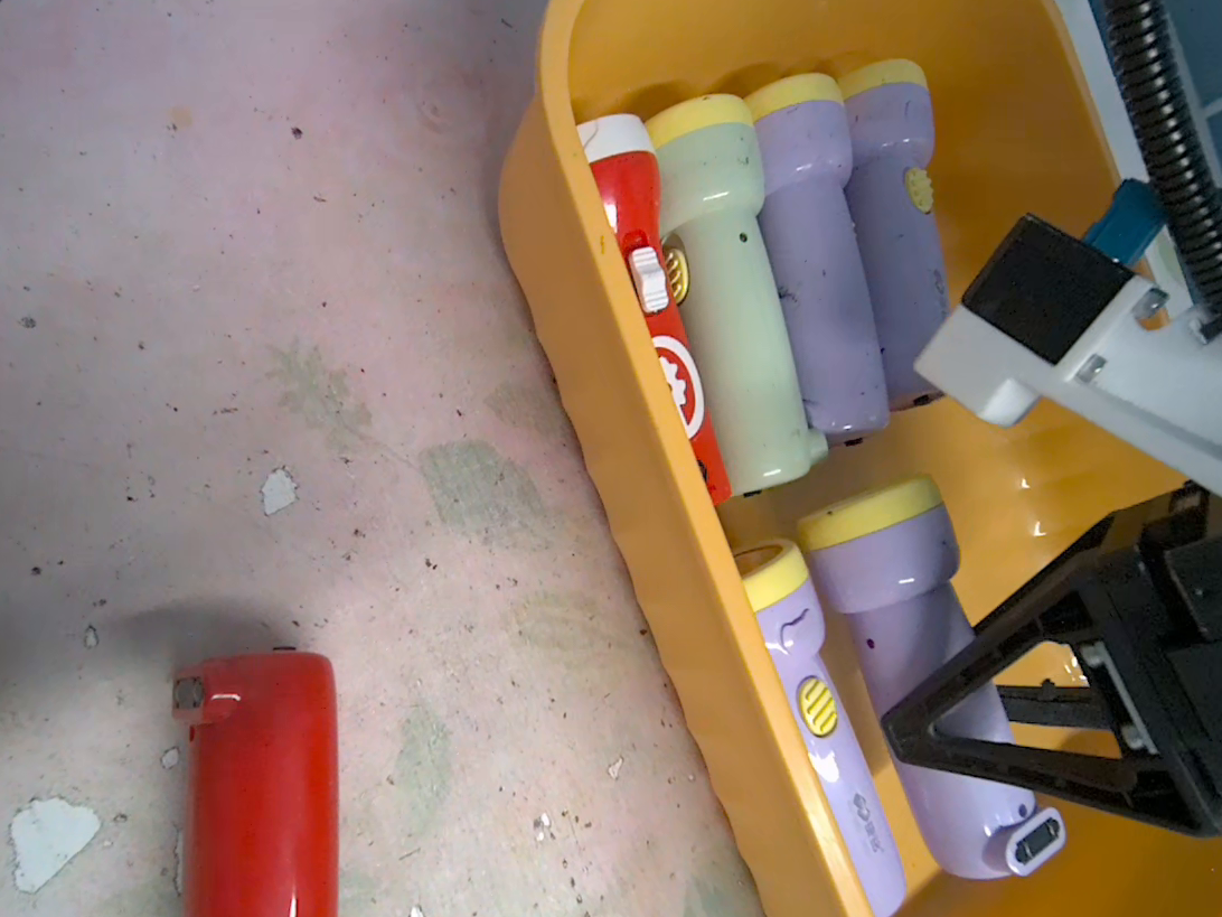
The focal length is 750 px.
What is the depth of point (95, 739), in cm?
19.4
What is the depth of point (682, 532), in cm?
20.5
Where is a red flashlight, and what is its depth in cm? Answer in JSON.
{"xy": [257, 703], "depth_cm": 17.9}
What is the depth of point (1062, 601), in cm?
20.0
